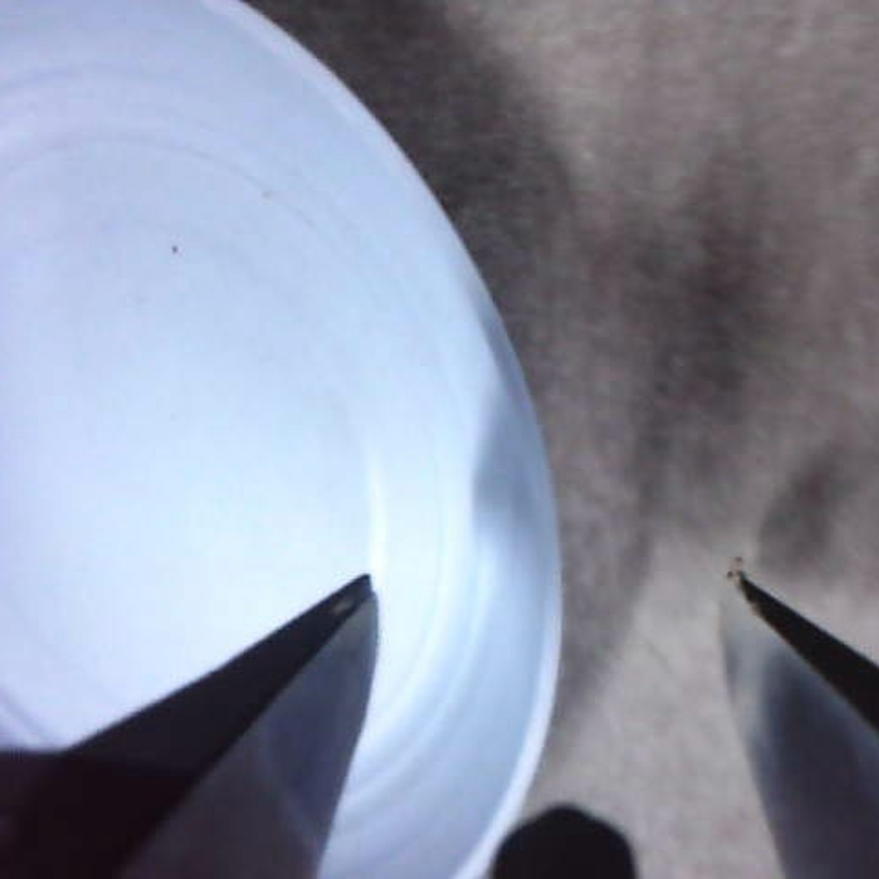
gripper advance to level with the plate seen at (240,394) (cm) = 5
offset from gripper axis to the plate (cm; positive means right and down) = -6, -2
